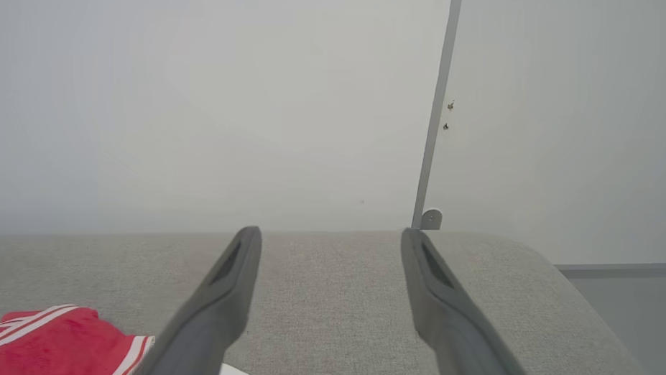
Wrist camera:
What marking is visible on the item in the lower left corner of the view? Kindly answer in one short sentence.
It bears white stripes on a red background.
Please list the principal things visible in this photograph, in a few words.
Pale wall, grey vertical strip, grey textured surface, striped fabric, gripper fingers.
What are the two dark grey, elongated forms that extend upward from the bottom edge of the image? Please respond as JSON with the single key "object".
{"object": "gripper fingers"}
The point at x=11, y=355 — depth in mm?
The camera depth at the point at x=11, y=355 is 241 mm.
